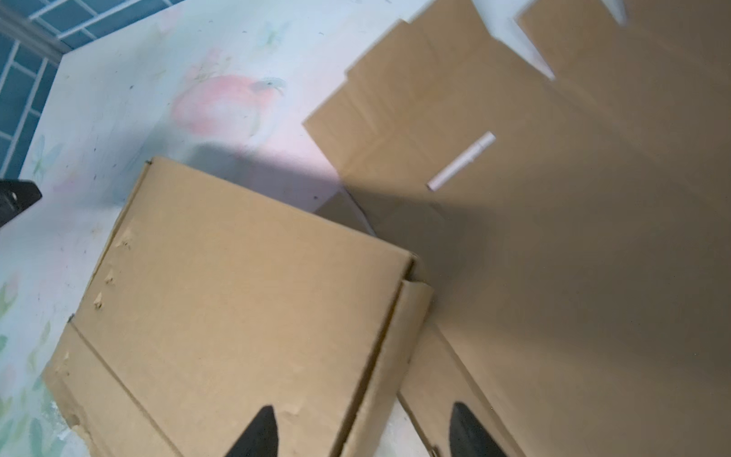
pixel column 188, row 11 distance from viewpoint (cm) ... 45.2
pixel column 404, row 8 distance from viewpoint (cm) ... 29.5
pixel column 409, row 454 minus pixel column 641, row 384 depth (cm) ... 3.0
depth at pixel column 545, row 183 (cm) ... 20.2
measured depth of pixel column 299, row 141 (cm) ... 29.9
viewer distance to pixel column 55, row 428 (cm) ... 31.9
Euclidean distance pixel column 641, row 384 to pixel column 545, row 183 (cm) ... 11.4
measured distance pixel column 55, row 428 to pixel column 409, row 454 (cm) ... 40.0
